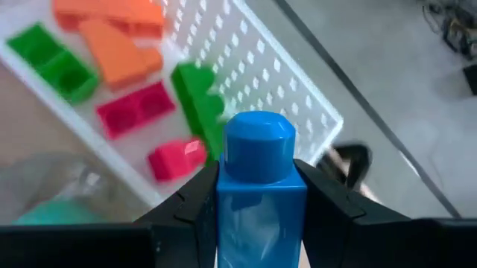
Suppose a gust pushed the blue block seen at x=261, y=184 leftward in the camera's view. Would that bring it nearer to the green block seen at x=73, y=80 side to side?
yes

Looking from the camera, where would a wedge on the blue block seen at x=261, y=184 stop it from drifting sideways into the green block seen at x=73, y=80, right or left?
left

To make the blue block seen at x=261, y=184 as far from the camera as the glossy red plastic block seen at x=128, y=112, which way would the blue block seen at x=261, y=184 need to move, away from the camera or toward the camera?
away from the camera

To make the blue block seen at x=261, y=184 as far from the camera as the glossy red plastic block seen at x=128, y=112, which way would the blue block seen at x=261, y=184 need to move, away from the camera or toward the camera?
away from the camera

